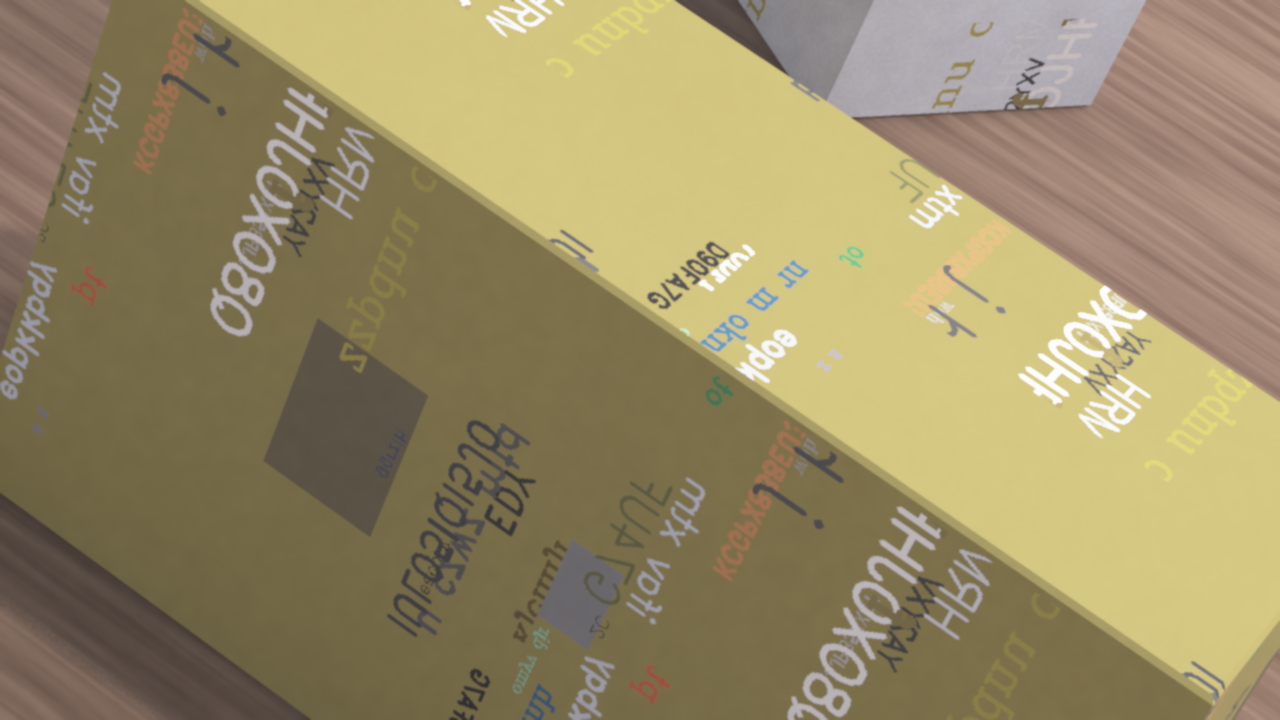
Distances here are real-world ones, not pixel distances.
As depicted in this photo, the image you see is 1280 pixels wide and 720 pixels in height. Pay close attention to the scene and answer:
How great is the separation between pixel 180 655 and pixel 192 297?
0.201 feet

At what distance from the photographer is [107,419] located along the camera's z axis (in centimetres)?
58.7

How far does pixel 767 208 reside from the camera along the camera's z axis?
1.806 feet

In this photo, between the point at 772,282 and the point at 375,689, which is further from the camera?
the point at 375,689

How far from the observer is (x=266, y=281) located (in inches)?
21.96

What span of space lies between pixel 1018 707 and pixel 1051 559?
22 millimetres

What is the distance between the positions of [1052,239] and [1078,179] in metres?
0.023

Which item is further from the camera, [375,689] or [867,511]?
[375,689]

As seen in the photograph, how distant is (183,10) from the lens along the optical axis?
0.543 metres

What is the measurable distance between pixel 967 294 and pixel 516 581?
76 mm

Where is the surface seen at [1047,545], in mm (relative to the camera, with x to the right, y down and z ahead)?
(54, 25, 517)

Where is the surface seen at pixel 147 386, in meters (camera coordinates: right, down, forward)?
(-0.073, 0.004, 0.580)

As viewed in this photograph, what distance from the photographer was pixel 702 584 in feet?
1.776

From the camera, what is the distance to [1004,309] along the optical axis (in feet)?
1.810

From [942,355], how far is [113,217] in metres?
0.123

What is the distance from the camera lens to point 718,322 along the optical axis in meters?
0.528

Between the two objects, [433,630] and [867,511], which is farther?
[433,630]

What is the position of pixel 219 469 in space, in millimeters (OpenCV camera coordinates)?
(-62, 16, 580)

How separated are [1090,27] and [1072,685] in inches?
10.90

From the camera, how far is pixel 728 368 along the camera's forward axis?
1.714ft

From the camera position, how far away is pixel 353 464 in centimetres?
56.5
